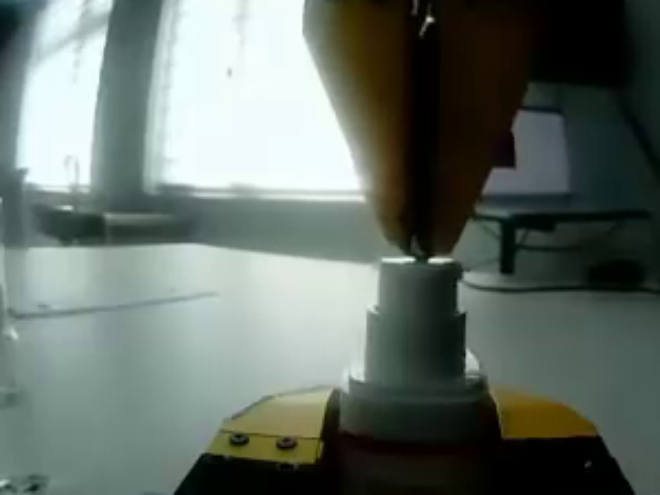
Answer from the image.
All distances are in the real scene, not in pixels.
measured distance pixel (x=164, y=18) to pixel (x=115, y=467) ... 2532 millimeters
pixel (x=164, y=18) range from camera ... 2182 millimeters
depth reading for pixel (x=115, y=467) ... 178 millimeters
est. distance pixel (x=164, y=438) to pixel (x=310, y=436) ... 162 millimeters
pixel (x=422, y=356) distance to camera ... 88 millimeters
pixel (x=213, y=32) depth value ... 1980 millimeters
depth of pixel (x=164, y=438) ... 214 millimeters
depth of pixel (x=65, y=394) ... 250 millimeters
